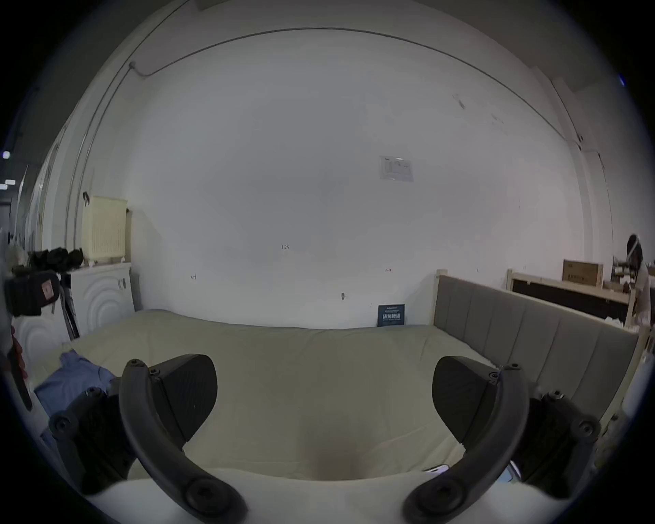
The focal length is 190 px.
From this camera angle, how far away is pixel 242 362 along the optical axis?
66.2 centimetres

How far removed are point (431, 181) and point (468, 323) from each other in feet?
2.977

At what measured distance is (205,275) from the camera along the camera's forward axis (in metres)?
1.077

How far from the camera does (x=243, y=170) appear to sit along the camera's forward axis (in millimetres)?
1036

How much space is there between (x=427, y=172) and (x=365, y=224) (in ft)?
1.910

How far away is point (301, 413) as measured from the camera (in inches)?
16.92

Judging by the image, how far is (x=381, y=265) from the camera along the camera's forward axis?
1.125 metres

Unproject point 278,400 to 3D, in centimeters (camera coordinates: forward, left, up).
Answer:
(47.5, 14.7, -41.6)

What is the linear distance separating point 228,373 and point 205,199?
1.019 m

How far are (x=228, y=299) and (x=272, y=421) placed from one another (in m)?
0.864

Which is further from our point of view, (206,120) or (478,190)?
(478,190)

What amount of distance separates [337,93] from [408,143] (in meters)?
0.607

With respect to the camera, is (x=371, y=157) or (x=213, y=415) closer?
(x=213, y=415)

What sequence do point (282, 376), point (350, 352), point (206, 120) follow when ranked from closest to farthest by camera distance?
point (282, 376) → point (350, 352) → point (206, 120)

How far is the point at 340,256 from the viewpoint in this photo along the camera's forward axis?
111.1 centimetres

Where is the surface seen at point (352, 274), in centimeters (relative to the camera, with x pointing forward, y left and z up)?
(112.1, -14.7, -6.8)

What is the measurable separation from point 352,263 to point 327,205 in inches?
14.41

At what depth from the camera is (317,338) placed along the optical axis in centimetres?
93.7

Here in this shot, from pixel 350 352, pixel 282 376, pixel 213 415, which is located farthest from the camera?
pixel 350 352

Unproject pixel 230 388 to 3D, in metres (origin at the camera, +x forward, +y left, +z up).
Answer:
(0.492, 0.318, -0.410)

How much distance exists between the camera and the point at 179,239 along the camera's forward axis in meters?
1.053

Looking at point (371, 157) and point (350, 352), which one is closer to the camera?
point (350, 352)

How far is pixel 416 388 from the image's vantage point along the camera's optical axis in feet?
1.671
